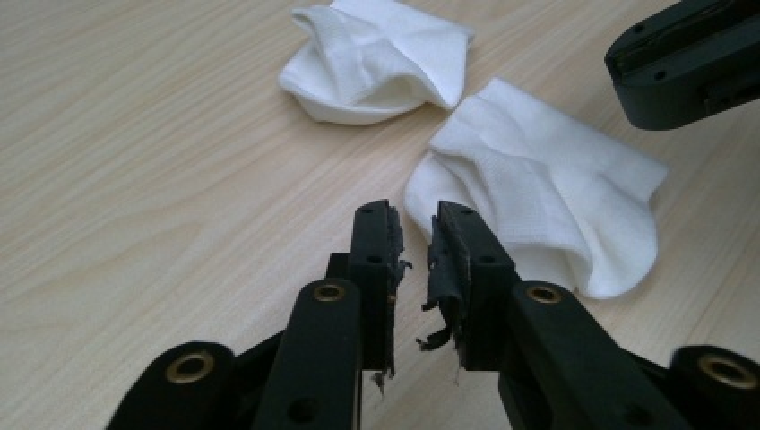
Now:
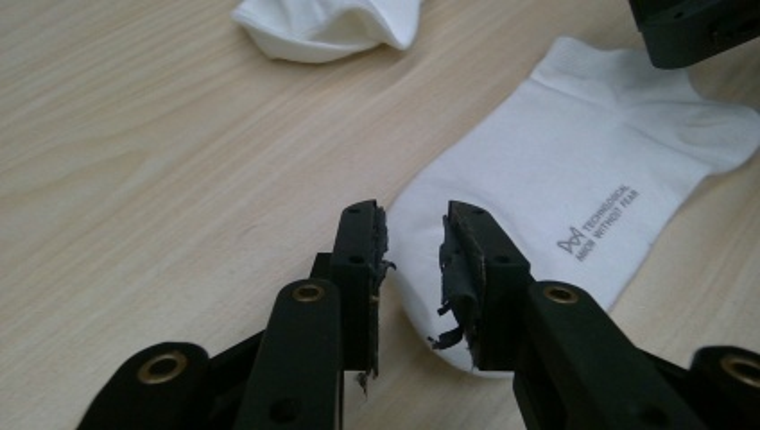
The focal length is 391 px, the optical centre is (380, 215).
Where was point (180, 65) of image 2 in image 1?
[229, 130]
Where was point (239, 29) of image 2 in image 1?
[285, 92]
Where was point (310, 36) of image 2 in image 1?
[357, 100]
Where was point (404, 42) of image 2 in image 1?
[450, 101]
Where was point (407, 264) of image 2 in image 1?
hidden
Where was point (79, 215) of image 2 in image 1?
[139, 292]
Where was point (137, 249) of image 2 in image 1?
[195, 328]
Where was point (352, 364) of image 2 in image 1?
on the gripper
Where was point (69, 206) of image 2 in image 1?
[129, 282]
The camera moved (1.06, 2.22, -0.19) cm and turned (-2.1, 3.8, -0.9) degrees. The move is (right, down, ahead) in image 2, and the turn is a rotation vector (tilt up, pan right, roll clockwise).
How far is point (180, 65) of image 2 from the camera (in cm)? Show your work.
Same point in image 1: (229, 130)
Lens distortion: small
Without the rotation = (229, 130) rotated by (2.1, -3.8, 0.9) degrees = (198, 110)
Disparity in y = 110 - 65 = 45 px
Pixels from centre = 110 - 215 = -105 px
Depth = (focal length · move down - pixels from centre · move ahead) / disparity = (391 · 2.22 - (-105) · (-0.19)) / 45 = (868.02 - 19.95) / 45 = 848.07 / 45 = 18.8 cm
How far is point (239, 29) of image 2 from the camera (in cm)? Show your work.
Same point in image 1: (285, 92)
Lens distortion: small
Without the rotation = (285, 92) rotated by (2.1, -3.8, 0.9) degrees = (258, 72)
Disparity in y = 72 - 29 = 43 px
Pixels from centre = 72 - 215 = -143 px
Depth = (focal length · move down - pixels from centre · move ahead) / disparity = (391 · 2.22 - (-143) · (-0.19)) / 43 = (868.02 - 27.17) / 43 = 840.85 / 43 = 19.6 cm
